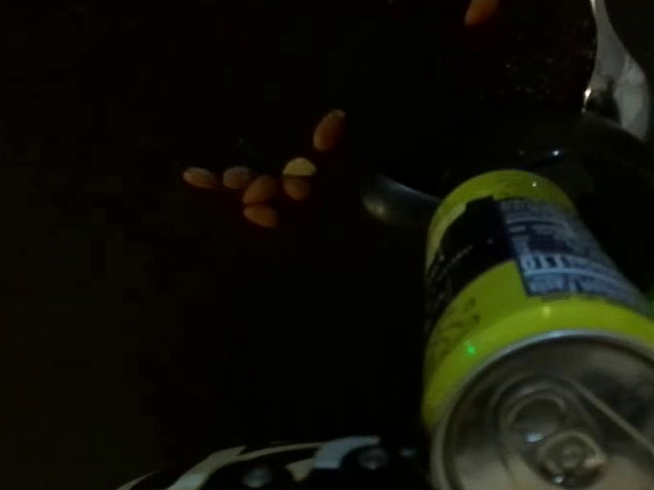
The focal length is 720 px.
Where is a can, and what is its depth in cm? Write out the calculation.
Pixel: (569, 424)
Endpoints: (432, 459), (642, 297)
Size in pixels = √((642 - 432)² + (459 - 297)²) = 265 px
Real size ≈ 5.3 cm
Distance from the camera = focal length · real size / size in pixels = 720 · 5.3 / 265 = 14.4 cm
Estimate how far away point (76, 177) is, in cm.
36.9
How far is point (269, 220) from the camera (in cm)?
37.7
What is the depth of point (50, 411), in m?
0.43
